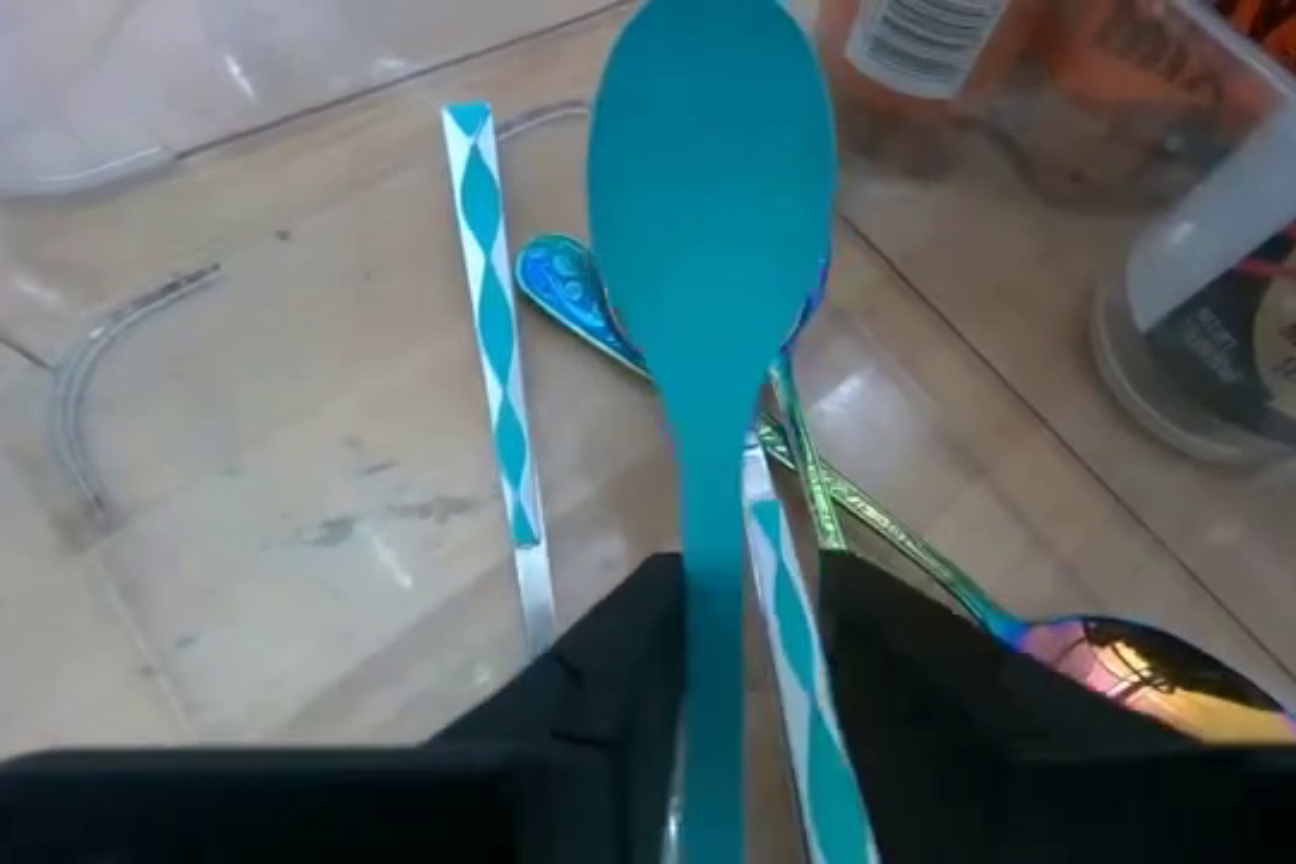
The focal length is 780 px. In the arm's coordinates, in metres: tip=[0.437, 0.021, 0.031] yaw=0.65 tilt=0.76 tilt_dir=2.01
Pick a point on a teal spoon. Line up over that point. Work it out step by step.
Teal spoon: at (709, 128)
Going straight down, the gripper lands at: (743, 576)
Error right in the image ~ -0.010 m
Error up in the image ~ 0.053 m
Image right, in the arm's axes = (cos(yaw), sin(yaw)) = (cos(0.65), sin(0.65)) = (0.796, 0.605)
Image up, in the arm's axes = (-sin(yaw), cos(yaw)) = (-0.605, 0.796)
Move = error right * image right + error up * image up = -0.010 * (0.796, 0.605) + 0.053 * (-0.605, 0.796) = (-0.040, 0.036) m
Goal = tip + move = (0.437, 0.021) + (-0.040, 0.036) = (0.397, 0.057) m
Distance to move = sqrt((-0.040)**2 + 0.036**2) = 0.054 m
Already lined up (within 0.02 m)? 0.054 >= 0.02, so no
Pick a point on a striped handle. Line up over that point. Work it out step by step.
Striped handle: at (812, 742)
Going straight down, the gripper lands at: (743, 576)
Error right in the image ~ 0.019 m
Error up in the image ~ -0.021 m
Image right, in the arm's axes = (cos(yaw), sin(yaw)) = (cos(0.65), sin(0.65)) = (0.796, 0.605)
Image up, in the arm's axes = (-sin(yaw), cos(yaw)) = (-0.605, 0.796)
Move = error right * image right + error up * image up = 0.019 * (0.796, 0.605) + (-0.021) * (-0.605, 0.796) = (0.028, -0.005) m
Goal = tip + move = (0.437, 0.021) + (0.028, -0.005) = (0.465, 0.016) m
Distance to move = sqrt(0.028**2 + (-0.005)**2) = 0.028 m
Already lined up (within 0.02 m)? 0.028 >= 0.02, so no
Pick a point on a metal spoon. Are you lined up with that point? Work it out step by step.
Metal spoon: at (1126, 658)
Going straight down, the gripper lands at: (743, 576)
Error right in the image ~ 0.079 m
Error up in the image ~ -0.007 m
Image right, in the arm's axes = (cos(yaw), sin(yaw)) = (cos(0.65), sin(0.65)) = (0.796, 0.605)
Image up, in the arm's axes = (-sin(yaw), cos(yaw)) = (-0.605, 0.796)
Move = error right * image right + error up * image up = 0.079 * (0.796, 0.605) + (-0.007) * (-0.605, 0.796) = (0.067, 0.042) m
Goal = tip + move = (0.437, 0.021) + (0.067, 0.042) = (0.504, 0.063) m
Distance to move = sqrt(0.067**2 + 0.042**2) = 0.079 m
Lined up (within 0.02 m)? 0.079 >= 0.02, so no
